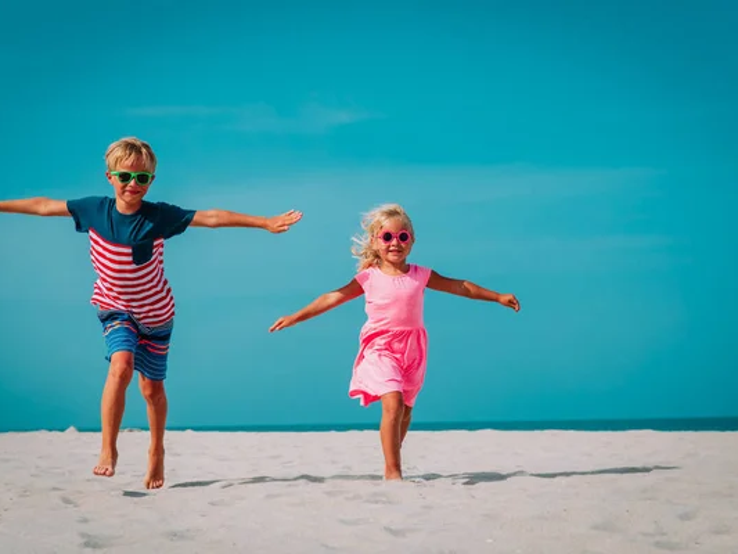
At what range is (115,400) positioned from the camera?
6.06 metres

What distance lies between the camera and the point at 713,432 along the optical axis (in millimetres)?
11487

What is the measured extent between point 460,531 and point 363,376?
6.78 ft

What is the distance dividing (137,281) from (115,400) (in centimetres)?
78

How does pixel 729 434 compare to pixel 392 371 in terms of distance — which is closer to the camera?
pixel 392 371

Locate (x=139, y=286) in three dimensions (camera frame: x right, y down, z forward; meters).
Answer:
(-1.51, 0.06, 6.22)

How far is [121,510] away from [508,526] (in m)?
2.16

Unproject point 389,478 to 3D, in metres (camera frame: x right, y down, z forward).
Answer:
(0.14, 1.32, 6.22)

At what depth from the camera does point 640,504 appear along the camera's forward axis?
17.5 feet

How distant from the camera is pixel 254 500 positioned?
18.6 ft

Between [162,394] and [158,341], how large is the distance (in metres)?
0.49

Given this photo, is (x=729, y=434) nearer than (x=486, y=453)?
No

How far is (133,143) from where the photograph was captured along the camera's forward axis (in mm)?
6229

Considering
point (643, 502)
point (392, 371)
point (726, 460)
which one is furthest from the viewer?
point (726, 460)

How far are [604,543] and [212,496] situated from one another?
256 cm

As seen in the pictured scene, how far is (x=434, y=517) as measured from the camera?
16.1 ft

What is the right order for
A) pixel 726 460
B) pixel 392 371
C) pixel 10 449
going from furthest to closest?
pixel 10 449 > pixel 726 460 > pixel 392 371

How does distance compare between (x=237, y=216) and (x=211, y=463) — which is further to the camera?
(x=211, y=463)

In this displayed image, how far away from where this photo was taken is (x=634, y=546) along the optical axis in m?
4.34

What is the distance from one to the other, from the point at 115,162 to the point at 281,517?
260 centimetres

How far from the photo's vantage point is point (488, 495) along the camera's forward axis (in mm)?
5680

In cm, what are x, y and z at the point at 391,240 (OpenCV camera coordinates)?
(15, -26, 664)

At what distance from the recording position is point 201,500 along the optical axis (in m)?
5.73
